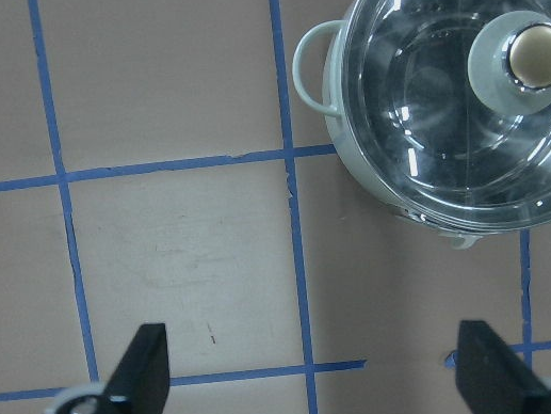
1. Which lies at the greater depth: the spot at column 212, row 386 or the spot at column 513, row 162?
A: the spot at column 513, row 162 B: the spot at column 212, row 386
B
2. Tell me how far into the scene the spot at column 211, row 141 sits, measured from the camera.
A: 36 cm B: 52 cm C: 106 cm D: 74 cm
B
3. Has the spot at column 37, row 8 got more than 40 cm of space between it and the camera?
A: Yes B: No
A
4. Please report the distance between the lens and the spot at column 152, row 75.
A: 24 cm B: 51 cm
B
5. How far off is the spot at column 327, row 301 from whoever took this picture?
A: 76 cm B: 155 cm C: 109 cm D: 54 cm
D
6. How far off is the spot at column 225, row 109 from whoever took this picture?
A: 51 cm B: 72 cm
A
